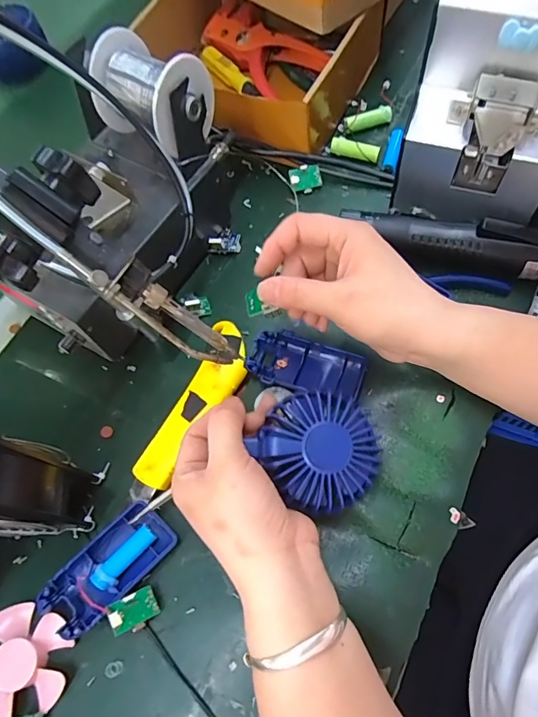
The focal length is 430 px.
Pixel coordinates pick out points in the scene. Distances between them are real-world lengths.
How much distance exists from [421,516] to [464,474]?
48 mm

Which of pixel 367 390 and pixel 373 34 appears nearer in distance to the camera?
pixel 367 390

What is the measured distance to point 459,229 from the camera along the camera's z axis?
0.36m

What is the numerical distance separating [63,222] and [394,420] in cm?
25.4

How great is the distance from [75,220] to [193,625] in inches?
10.32

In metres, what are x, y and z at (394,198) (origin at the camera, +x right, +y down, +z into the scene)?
(0.117, -0.144, 0.407)

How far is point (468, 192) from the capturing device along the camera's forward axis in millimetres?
370

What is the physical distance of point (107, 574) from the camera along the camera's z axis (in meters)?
0.29

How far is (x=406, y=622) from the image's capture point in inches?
10.35

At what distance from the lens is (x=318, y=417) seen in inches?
10.96

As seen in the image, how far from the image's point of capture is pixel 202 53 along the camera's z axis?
54.3 centimetres

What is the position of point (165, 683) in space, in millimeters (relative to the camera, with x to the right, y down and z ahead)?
(-70, 221, 271)

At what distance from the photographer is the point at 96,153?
0.40m

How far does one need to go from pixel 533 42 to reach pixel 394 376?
9.94 inches

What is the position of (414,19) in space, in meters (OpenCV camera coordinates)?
(0.178, -0.398, 0.551)

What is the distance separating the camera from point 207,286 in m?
0.41

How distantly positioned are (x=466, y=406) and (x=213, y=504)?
209mm

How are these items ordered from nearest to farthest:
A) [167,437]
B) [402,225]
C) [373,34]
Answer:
1. [167,437]
2. [402,225]
3. [373,34]

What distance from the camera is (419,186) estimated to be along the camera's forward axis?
0.39m

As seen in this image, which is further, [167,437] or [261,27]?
[261,27]

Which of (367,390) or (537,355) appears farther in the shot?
(367,390)

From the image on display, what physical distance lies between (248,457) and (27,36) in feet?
0.93

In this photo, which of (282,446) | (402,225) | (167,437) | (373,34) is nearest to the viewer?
(282,446)
